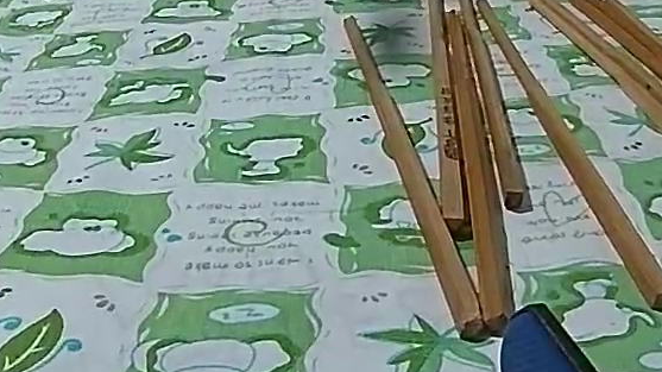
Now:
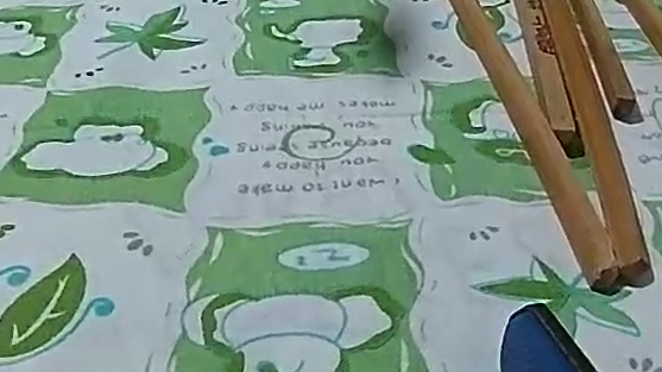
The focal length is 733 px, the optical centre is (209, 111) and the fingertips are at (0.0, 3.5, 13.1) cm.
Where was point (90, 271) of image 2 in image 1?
[66, 321]
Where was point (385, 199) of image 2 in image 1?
[298, 273]
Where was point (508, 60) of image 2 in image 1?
[419, 166]
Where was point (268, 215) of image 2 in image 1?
[205, 285]
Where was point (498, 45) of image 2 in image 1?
[413, 155]
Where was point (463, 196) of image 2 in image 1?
[362, 270]
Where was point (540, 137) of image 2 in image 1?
[434, 225]
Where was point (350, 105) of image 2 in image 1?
[282, 204]
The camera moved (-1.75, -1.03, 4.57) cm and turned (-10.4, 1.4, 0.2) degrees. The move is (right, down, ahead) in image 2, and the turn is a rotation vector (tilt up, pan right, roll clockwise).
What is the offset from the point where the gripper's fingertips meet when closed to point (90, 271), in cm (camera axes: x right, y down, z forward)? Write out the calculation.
In image 1: (66, 321)
Lens distortion: too large to triangulate
Depth by eye ≈ 13.8 cm
Right of the camera = (x − centre x) × depth / focal length = (90 − 209) × 13.8 / 733 = -2.2 cm
Down from the camera = (y − centre y) × depth / focal length = (271 − 111) × 13.8 / 733 = 3.0 cm
Offset = (right, down, depth) − fingertips = (-2.2, 3.0, 13.8) − (0.0, 3.5, 13.1) = (-2.2, -0.5, 0.7) cm
Between the fingers? maybe
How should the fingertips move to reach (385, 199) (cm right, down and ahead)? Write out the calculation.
In image 1: (298, 273)
Lens distortion: small
Without the rotation = (298, 273) rotated by (10.4, -1.4, -0.2) degrees = (278, 137)
Disparity in x = 278 − 385 = -107 px
Pixels from centre = 278 − 209 = 69 px
Depth = (focal length × move right − pixels from centre × move ahead) / disparity = (733 × (-1.75) − 69 × 4.57) / (-107) = (-1282.75 − 315.33) / (-107) = -1598.08 / (-107) = 14.9 cm
Right of the camera = (x − centre x) × depth / focal length = (385 − 209) × 14.9 / 733 = 3.6 cm
Down from the camera = (y − centre y) × depth / focal length = (199 − 111) × 14.9 / 733 = 1.8 cm
Offset = (right, down, depth) − fingertips = (3.6, 1.8, 14.9) − (0.0, 3.5, 13.1) = (3.6, -1.7, 1.8) cm
Between the fingers? no
